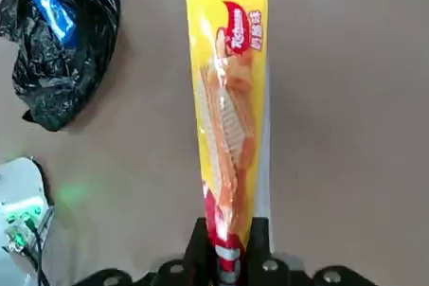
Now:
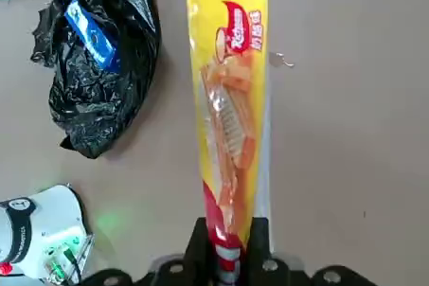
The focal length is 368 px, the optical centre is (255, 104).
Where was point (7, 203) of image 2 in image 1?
out of view
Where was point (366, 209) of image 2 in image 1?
[303, 182]
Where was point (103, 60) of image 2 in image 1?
[63, 35]
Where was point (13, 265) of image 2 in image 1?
out of view
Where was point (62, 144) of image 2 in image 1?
[24, 116]
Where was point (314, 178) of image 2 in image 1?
hidden
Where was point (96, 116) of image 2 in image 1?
[56, 90]
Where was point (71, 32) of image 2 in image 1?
[35, 7]
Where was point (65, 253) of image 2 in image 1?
[27, 222]
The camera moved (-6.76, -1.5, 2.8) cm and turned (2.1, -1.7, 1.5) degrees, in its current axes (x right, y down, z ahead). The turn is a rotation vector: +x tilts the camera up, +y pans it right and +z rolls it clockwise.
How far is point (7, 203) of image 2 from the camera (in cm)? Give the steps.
In image 1: out of view, so can't triangulate
Depth ≈ 73.2 cm
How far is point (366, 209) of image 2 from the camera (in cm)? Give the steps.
In image 1: (303, 182)
Lens distortion: small
With the camera's turn undone = (303, 182) rotated by (-2.1, 1.7, -1.5) degrees = (317, 195)
Shift in x = 317 - 366 = -49 px
Pixels from centre = 317 - 255 = 62 px
Depth = (focal length × move right - pixels from centre × move ahead) / shift = (368 × (-6.76) - 62 × 2.8) / (-49) = (-2487.68 - 173.6) / (-49) = -2661.28 / (-49) = 54.3 cm
